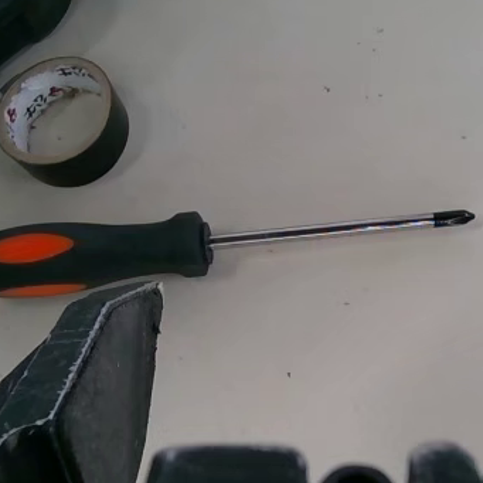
What's the actual width across the roll near (61, 119)? A rough figure will do.
=> 49 mm
